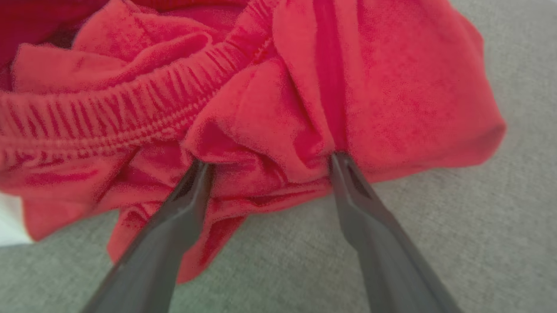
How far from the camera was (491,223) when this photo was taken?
0.109m

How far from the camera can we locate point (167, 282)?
6.9cm

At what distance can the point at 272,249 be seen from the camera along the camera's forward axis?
0.098 m

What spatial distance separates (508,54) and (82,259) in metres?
0.223

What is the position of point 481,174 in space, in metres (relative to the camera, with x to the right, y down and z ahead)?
(0.083, 0.007, 0.118)

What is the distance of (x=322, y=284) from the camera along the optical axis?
9.5 cm

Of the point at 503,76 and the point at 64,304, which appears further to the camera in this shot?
the point at 503,76

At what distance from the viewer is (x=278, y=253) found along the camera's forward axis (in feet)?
0.320

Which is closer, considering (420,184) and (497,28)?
(420,184)

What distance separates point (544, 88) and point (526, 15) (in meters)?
0.067

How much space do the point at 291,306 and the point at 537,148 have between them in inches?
5.09

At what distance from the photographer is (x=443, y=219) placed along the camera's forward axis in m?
0.108

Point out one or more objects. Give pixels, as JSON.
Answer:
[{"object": "garment", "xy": [303, 46]}]

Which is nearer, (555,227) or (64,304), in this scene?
(64,304)

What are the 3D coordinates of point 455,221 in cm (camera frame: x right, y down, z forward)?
(6.6, 2.4, 10.8)

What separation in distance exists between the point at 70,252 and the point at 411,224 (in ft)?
0.396

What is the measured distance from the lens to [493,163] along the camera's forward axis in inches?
4.77

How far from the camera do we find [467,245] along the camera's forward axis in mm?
105
